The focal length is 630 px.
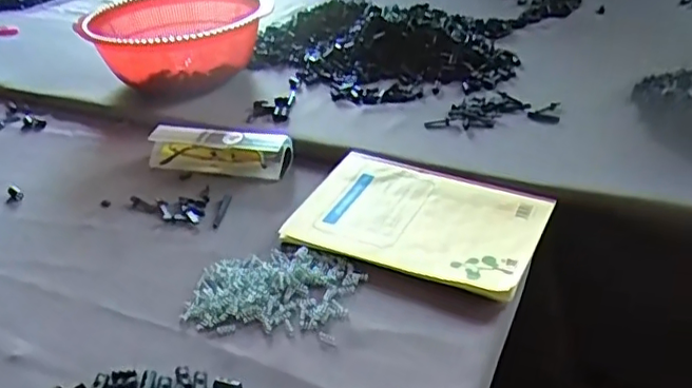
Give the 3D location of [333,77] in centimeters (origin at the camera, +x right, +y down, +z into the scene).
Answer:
(-1.6, -15.3, 83.2)

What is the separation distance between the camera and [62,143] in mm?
783

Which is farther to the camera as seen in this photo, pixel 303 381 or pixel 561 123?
pixel 561 123

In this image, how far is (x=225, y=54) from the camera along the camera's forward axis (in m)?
0.80

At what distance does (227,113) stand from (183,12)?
0.26 m

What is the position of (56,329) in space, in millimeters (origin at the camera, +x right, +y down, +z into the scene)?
(-226, 106, 495)

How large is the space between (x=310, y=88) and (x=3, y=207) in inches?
15.04

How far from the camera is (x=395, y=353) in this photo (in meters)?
0.45

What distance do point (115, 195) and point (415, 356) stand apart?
37.9 centimetres

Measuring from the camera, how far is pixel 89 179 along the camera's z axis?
69.4cm

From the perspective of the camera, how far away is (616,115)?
2.404 ft

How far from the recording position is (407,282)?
50.2 cm

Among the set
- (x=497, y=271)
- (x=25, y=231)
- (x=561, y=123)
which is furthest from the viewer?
(x=561, y=123)

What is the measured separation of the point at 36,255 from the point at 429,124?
0.42 metres

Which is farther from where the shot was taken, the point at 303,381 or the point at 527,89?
the point at 527,89

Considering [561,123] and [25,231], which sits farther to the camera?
[561,123]

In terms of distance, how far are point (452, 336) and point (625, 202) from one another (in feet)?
0.69

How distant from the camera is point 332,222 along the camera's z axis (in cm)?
56.3

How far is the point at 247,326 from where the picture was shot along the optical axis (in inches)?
18.78

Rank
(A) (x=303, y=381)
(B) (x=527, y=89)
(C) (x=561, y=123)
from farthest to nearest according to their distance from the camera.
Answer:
(B) (x=527, y=89), (C) (x=561, y=123), (A) (x=303, y=381)

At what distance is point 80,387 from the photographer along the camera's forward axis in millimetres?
434

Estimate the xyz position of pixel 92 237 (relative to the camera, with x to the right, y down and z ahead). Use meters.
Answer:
(-0.241, 0.042, 0.602)

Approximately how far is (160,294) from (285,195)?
0.565 ft
